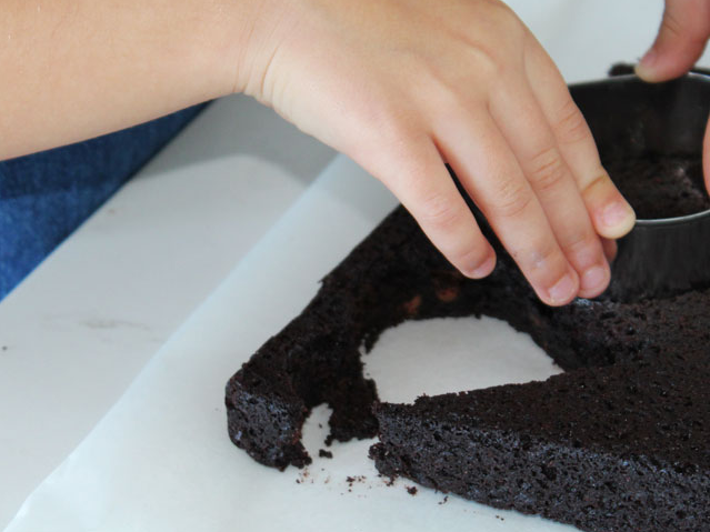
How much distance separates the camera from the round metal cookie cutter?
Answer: about 48cm
